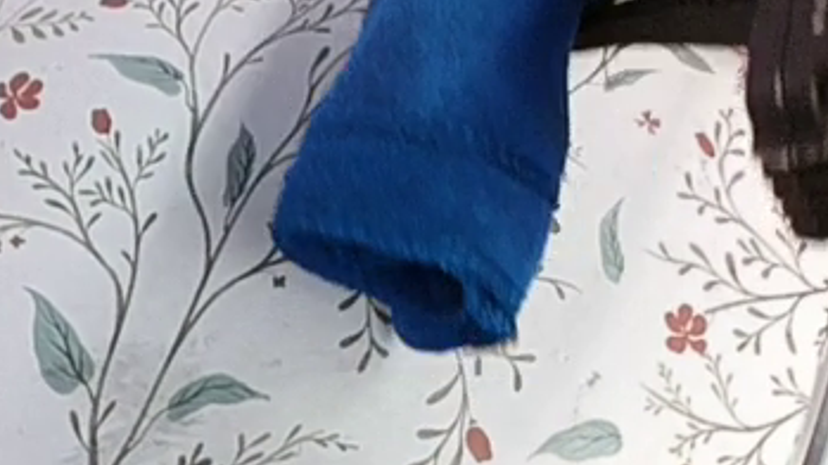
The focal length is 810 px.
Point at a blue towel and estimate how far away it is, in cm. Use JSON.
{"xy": [418, 200], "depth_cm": 16.0}
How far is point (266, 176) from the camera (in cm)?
23.9
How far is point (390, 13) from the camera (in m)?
0.18
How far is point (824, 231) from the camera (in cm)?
10.9
